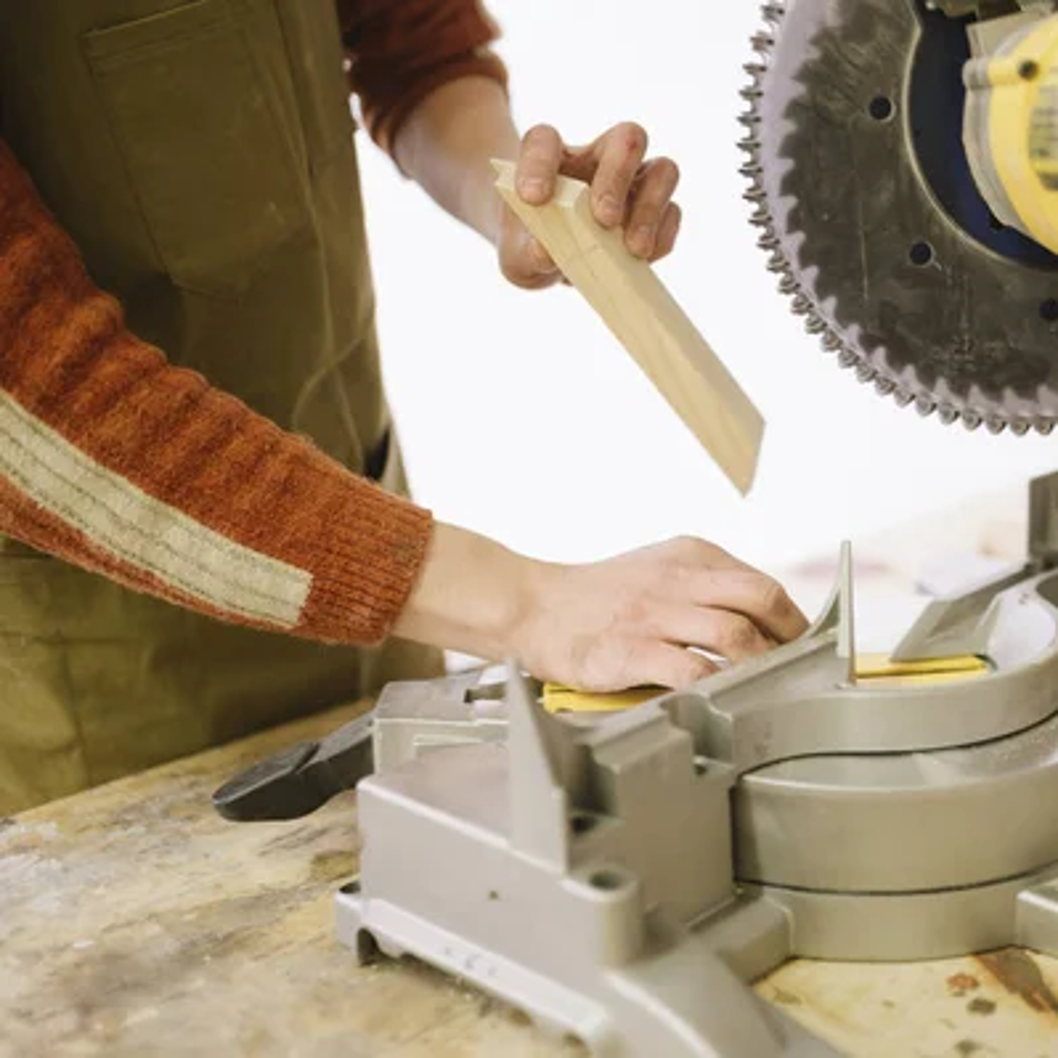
The depth of pixel x=600, y=250 is 105 cm.
The wooden stick in hand at x=645, y=324 lies at roughly 105 cm from the camera.
The distance from the wooden stick in hand at x=645, y=324 to pixel x=852, y=186 is 12 cm.
